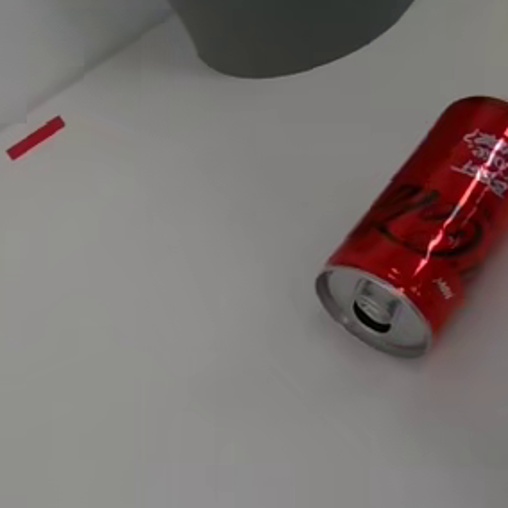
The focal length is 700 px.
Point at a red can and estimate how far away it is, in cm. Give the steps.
Position in the image: (415, 254)
Opposite edges: (388, 184), (485, 257)
Size in pixels = sqrt((485 - 388)^2 + (257 - 184)^2) = 121 px
Actual size ≈ 4.7 cm
Distance from the camera = focal length * actual size / size in pixels = 700 * 4.7 / 121 = 27.2 cm
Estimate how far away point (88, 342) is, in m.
0.36
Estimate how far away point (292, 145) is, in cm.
39.1
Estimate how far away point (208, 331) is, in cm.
33.5
